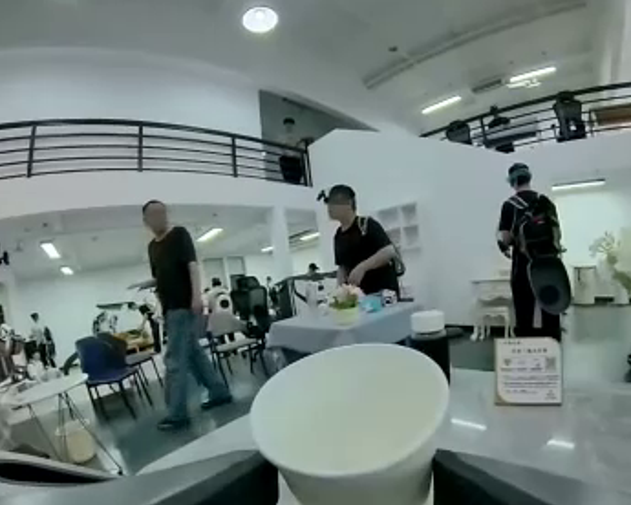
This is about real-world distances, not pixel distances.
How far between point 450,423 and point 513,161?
3766 millimetres

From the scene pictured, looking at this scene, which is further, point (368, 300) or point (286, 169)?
point (286, 169)

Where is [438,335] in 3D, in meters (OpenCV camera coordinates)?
(0.242, 0.158, 0.492)

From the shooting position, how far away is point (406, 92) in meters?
6.664

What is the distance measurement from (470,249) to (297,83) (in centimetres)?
476.0

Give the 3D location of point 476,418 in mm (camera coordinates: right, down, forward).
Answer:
(260, 260, 345)

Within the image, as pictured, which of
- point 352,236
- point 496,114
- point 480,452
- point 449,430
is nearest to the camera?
point 480,452

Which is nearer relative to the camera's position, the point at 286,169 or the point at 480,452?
the point at 480,452

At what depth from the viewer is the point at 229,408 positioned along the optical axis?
2149 mm

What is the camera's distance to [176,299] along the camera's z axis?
2.067 metres

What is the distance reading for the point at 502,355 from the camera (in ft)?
1.280

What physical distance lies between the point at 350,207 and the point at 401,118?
636.0cm

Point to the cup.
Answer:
(352,441)

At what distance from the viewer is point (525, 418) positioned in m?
0.304

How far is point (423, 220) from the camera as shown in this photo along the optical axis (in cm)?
366.1

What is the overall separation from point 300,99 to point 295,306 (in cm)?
435.0

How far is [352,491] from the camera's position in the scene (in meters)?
0.055

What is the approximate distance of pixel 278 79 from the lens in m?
5.303
